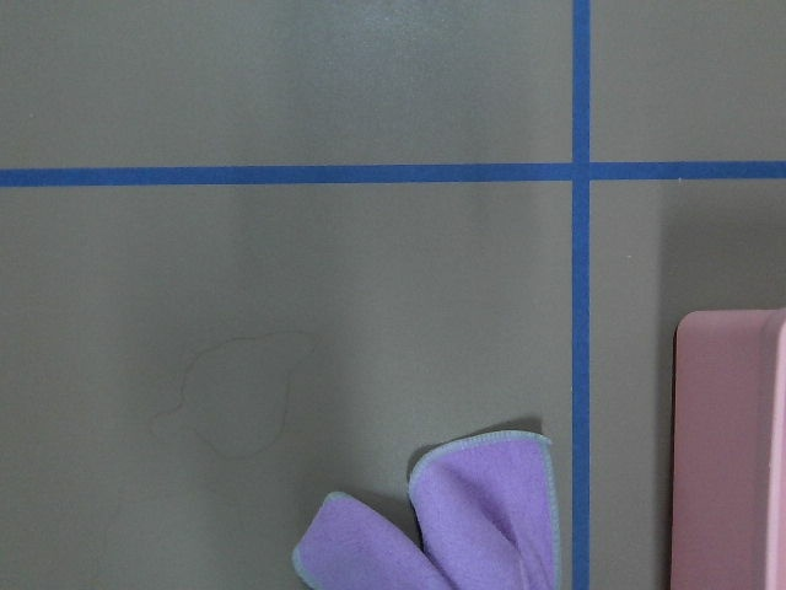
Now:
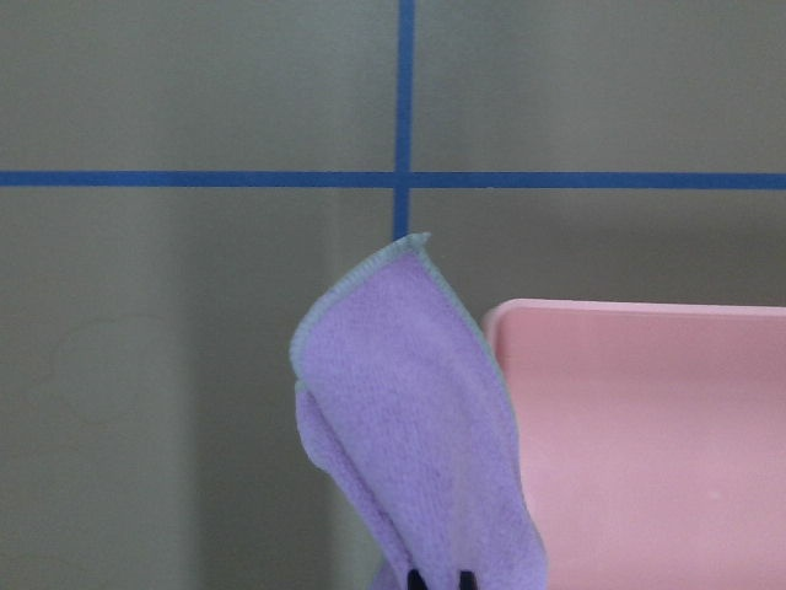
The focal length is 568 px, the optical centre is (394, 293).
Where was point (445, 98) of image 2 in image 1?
[627, 79]
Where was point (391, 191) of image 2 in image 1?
[569, 183]
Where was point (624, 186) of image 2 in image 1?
out of view
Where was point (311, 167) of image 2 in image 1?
[478, 159]
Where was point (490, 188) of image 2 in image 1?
[679, 178]
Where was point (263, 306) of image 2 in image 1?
[427, 317]
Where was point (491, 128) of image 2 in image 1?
[679, 112]
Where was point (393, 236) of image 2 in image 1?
[572, 234]
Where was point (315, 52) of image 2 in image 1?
[480, 29]
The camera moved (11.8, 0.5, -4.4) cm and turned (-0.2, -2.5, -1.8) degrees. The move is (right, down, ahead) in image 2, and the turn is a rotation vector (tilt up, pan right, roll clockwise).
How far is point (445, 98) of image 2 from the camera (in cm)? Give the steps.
Same point in image 1: (627, 79)
Lens distortion: small
With the camera's turn undone = (627, 79) rotated by (0.2, 2.5, 1.8) degrees = (664, 81)
Parallax in x = 664 − 445 = 219 px
Pixels from centre = 664 − 394 = 270 px
Depth = (focal length × move right − pixels from centre × move ahead) ÷ parallax = (568 × 11.8 − 270 × (-4.4)) ÷ 219 = (6702.4 − (-1188)) ÷ 219 = 7890.4 ÷ 219 = 36.0 cm
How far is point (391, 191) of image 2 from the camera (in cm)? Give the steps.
Same point in image 1: (569, 183)
Lens distortion: small
With the camera's turn undone = (569, 183) rotated by (0.2, 2.5, 1.8) degrees = (600, 185)
Parallax in x = 600 − 391 = 209 px
Pixels from centre = 600 − 394 = 206 px
Depth = (focal length × move right − pixels from centre × move ahead) ÷ parallax = (568 × 11.8 − 206 × (-4.4)) ÷ 209 = (6702.4 − (-906.4)) ÷ 209 = 7608.8 ÷ 209 = 36.4 cm
